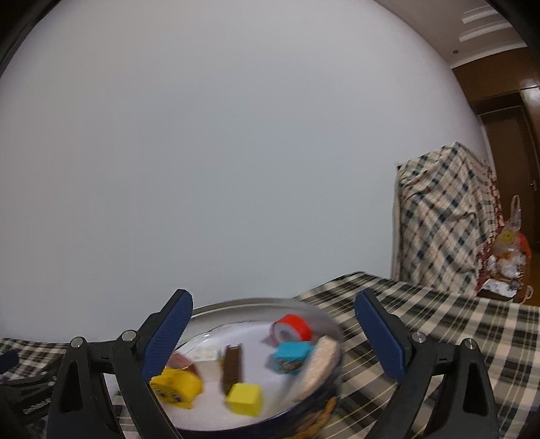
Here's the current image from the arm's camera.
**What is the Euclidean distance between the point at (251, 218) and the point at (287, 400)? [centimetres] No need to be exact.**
About 34 centimetres.

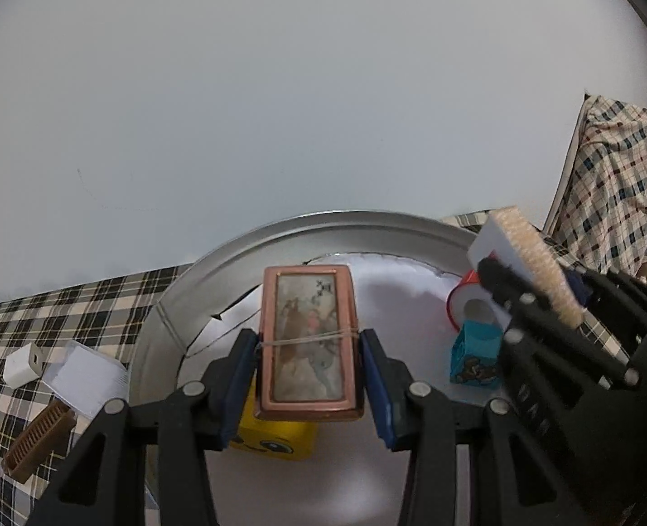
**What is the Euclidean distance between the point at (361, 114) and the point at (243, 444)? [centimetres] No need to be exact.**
About 30 centimetres.

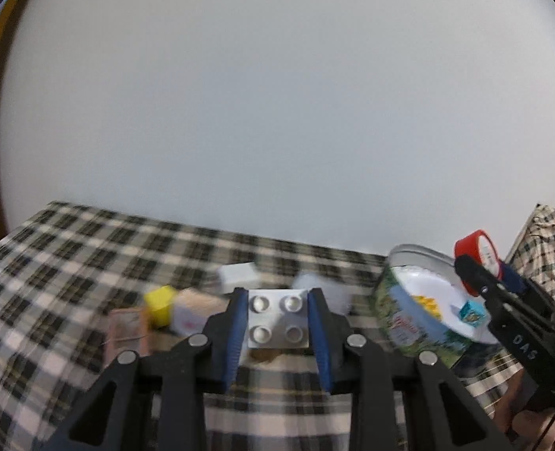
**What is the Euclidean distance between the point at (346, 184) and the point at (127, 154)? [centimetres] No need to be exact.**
About 41 centimetres.

